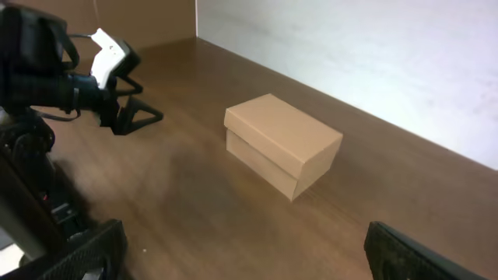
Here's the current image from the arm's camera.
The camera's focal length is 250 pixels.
From the viewpoint of this photo, the pale wall at pixel (373, 54) is 69.3 centimeters away.
The depth of point (270, 120) is 50.1 centimeters.
The Euclidean distance from point (351, 158) to the pale wall at pixel (373, 54) measures 31.7 centimeters.
Point (351, 158) sits 59.4 centimeters from the camera.
